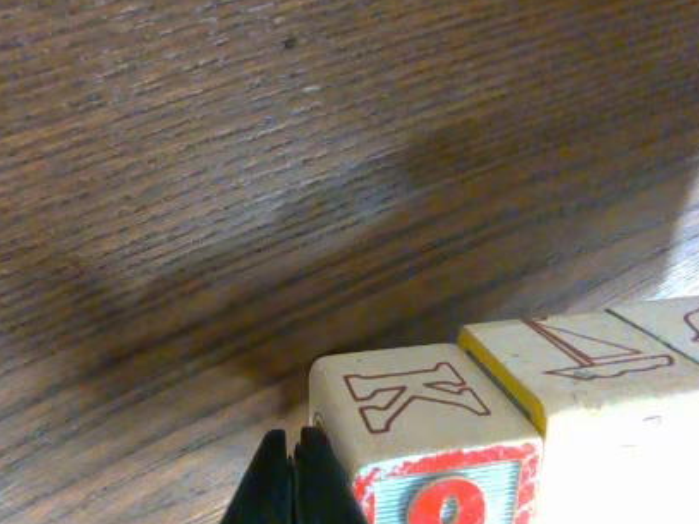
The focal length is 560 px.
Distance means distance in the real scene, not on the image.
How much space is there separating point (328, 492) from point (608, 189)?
0.10m

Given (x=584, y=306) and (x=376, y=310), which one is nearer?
(x=376, y=310)

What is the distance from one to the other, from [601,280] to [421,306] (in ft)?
0.18

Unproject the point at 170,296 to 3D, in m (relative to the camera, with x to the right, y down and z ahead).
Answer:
(-0.029, 0.005, 0.087)

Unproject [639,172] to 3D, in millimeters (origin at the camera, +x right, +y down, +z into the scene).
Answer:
(68, -21, 136)

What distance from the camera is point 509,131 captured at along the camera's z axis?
0.11 meters

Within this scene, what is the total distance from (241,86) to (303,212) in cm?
2.3

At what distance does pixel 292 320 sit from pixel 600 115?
0.08 m

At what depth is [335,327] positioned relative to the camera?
0.346ft

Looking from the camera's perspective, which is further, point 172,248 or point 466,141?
point 466,141

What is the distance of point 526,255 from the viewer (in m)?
0.13

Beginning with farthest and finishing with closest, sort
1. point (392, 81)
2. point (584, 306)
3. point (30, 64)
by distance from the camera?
point (584, 306) > point (392, 81) > point (30, 64)

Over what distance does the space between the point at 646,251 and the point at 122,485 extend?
0.13 m

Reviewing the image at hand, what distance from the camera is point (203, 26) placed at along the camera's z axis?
0.255ft

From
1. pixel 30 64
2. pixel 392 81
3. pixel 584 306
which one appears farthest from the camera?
pixel 584 306

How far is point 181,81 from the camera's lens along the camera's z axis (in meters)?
0.08

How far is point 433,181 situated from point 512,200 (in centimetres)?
2.1

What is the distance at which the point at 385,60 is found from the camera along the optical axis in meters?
0.09

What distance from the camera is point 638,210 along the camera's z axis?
5.53 inches

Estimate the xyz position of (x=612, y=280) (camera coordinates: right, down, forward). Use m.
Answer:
(0.065, 0.005, 0.144)

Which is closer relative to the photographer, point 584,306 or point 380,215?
point 380,215

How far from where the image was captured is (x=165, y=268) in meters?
0.09

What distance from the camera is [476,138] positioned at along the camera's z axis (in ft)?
0.36
